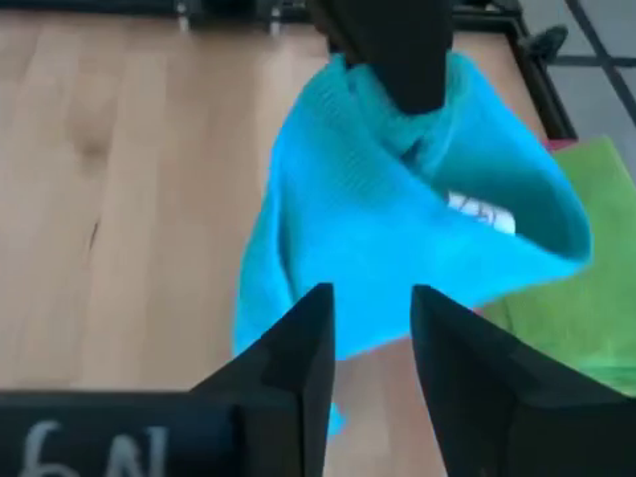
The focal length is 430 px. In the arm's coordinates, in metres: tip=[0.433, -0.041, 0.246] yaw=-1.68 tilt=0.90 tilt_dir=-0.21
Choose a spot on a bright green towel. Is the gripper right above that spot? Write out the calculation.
Bright green towel: at (620, 322)
Going straight down, the gripper lands at: (293, 429)
Error right in the image ≈ 0.238 m
Error up in the image ≈ 0.069 m
Image right, in the arm's axes = (cos(yaw), sin(yaw)) = (cos(-1.68), sin(-1.68)) = (-0.109, -0.994)
Image up, in the arm's axes = (-sin(yaw), cos(yaw)) = (0.994, -0.109)
Move = error right * image right + error up * image up = 0.238 * (-0.109, -0.994) + 0.069 * (0.994, -0.109) = (0.043, -0.244) m
Goal = tip + move = (0.433, -0.041) + (0.043, -0.244) = (0.476, -0.285) m
Distance to move = sqrt(0.043^2 + (-0.244)^2) = 0.248 m
Lined up (within 0.02 m)? 0.248 >= 0.02, so no
